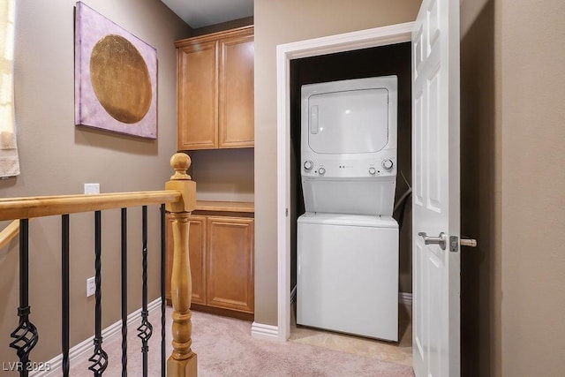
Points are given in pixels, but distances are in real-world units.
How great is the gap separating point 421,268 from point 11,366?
2.26 metres

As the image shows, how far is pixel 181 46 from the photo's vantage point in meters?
2.69

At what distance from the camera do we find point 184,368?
1099 mm

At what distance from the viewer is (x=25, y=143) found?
1.54m

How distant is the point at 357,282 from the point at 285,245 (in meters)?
0.60

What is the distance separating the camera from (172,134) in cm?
272

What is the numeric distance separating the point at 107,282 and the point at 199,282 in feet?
2.31

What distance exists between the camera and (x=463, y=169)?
1337 millimetres

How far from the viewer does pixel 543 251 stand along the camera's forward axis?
71 cm

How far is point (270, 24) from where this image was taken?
6.72ft

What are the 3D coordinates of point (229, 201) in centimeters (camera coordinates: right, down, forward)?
(-56, 14, 287)

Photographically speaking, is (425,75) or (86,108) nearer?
(425,75)

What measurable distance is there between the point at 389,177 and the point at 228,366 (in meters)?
1.77

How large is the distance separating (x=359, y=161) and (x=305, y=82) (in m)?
1.28

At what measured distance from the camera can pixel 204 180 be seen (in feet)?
9.90

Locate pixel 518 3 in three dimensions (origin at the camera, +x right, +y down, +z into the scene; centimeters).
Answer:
(70, -55, 82)

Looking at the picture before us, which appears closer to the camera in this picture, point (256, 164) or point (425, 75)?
point (425, 75)

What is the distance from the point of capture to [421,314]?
1444 mm

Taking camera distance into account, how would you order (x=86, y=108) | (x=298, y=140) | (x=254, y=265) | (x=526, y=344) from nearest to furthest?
(x=526, y=344) → (x=86, y=108) → (x=254, y=265) → (x=298, y=140)

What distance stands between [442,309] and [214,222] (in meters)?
1.80

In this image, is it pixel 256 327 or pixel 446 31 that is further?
pixel 256 327

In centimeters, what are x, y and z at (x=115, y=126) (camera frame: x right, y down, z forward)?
(-125, -46, 205)

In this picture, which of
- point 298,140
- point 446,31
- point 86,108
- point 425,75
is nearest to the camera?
point 446,31
